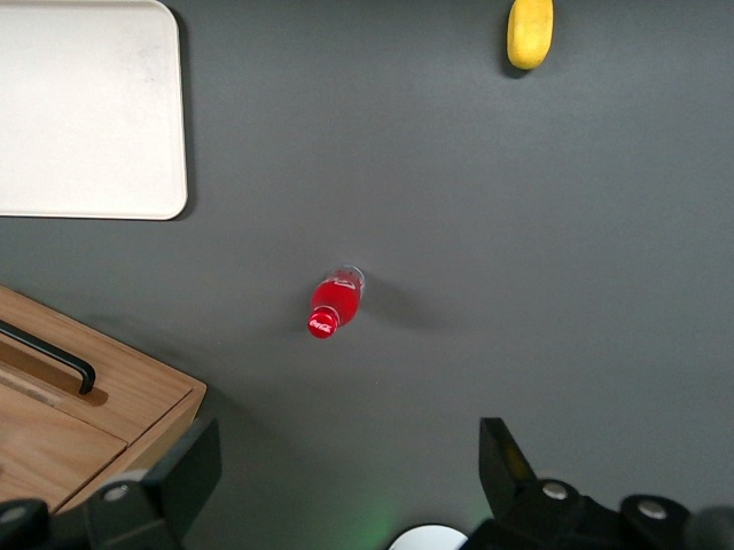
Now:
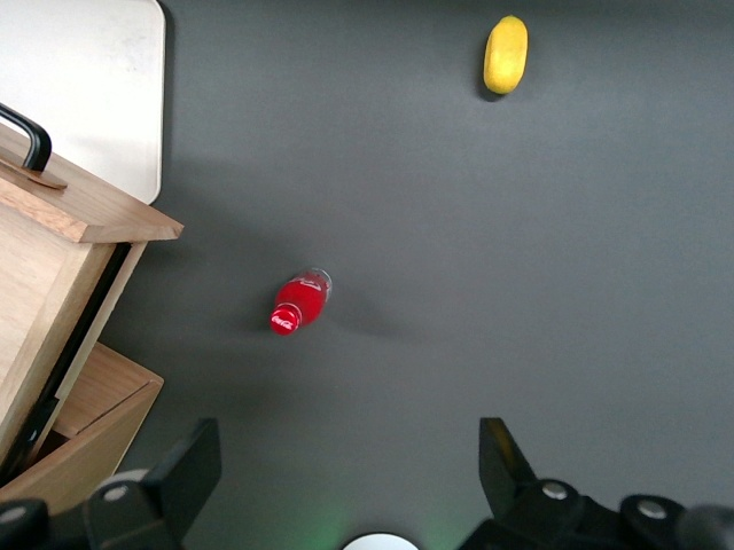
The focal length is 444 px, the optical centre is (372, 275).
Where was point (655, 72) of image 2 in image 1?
[695, 28]
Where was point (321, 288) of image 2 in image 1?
[355, 286]
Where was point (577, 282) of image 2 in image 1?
[619, 260]
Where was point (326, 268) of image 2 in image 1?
[358, 264]
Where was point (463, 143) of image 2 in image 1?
[491, 125]
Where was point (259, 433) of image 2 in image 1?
[304, 432]
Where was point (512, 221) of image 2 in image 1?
[546, 202]
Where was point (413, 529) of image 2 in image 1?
[463, 519]
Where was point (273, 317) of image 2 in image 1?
[311, 322]
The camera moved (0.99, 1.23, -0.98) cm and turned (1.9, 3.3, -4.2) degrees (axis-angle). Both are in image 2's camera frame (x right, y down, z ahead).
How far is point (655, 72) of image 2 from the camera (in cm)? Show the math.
Same point in image 1: (695, 28)
Lens distortion: small
With the camera's turn undone = (695, 28) rotated by (-1.9, -3.3, 4.2) degrees = (668, 78)
Disparity in x = 668 - 655 = 13 px
Pixels from centre = 668 - 372 = 296 px
Depth = (focal length × move right - pixels from centre × move ahead) / disparity = (444 × 0.99 - 296 × (-0.98)) / 13 = (439.56 - (-290.08)) / 13 = 729.64 / 13 = 56.1 cm
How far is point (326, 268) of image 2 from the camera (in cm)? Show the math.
Same point in image 1: (358, 264)
Lens distortion: small
With the camera's turn undone = (358, 264) rotated by (-1.9, -3.3, 4.2) degrees = (333, 277)
Disparity in y = 277 - 268 = 9 px, too small to triangulate
Depth ≈ 60.7 cm
